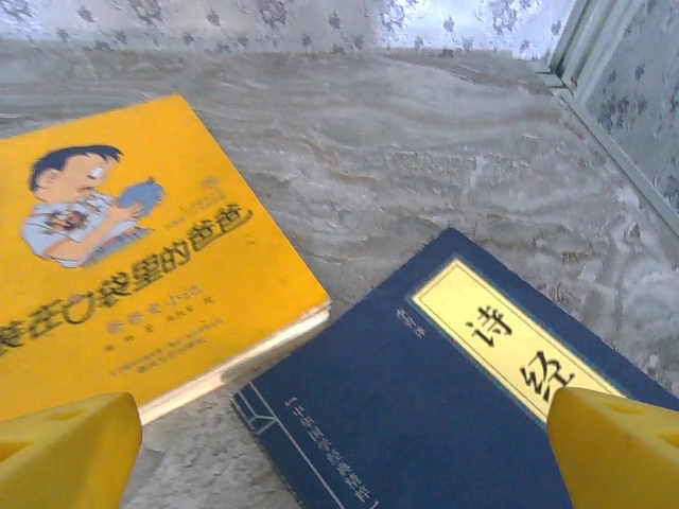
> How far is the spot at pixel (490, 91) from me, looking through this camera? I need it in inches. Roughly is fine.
Approximately 14 inches.
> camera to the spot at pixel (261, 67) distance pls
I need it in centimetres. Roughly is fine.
The depth is 36 centimetres.
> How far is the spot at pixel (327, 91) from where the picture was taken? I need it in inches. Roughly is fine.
It's 13 inches away.
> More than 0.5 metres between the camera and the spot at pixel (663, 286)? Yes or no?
no
